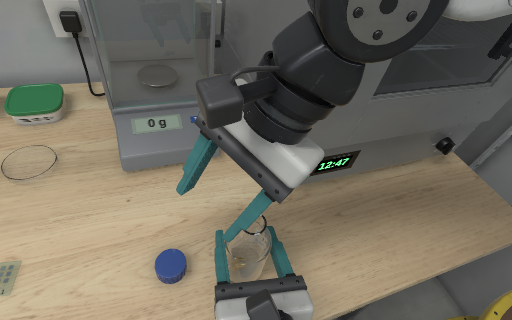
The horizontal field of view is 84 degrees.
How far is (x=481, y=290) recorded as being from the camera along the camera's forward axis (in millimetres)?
1271

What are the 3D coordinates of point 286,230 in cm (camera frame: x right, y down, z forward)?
(5.7, 13.3, 53.8)

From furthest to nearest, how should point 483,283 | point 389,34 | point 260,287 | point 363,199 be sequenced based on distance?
1. point 483,283
2. point 363,199
3. point 260,287
4. point 389,34

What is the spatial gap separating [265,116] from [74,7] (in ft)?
2.12

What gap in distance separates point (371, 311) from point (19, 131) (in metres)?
1.47

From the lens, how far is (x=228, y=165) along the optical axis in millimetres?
627

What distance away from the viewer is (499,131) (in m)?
1.10

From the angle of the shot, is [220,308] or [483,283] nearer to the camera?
[220,308]

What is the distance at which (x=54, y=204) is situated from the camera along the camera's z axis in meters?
0.51

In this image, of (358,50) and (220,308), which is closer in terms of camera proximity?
(358,50)

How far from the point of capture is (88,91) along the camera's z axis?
0.73 meters

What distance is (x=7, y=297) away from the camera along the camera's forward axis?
40.3 centimetres

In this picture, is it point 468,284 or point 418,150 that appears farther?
point 468,284

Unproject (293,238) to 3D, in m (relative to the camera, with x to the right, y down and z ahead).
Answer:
(0.069, 0.145, 0.529)

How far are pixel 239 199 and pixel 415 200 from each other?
0.39 meters

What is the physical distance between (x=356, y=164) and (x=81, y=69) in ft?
2.43

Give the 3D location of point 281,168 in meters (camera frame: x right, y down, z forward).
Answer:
(0.021, 0.007, 0.239)

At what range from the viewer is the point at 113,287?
16.96 inches

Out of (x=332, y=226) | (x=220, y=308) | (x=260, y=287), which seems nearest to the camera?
(x=220, y=308)

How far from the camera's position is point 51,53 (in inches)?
27.99

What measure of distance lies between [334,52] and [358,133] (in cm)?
35.3

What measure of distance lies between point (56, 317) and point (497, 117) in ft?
4.76

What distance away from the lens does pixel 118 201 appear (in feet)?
1.74
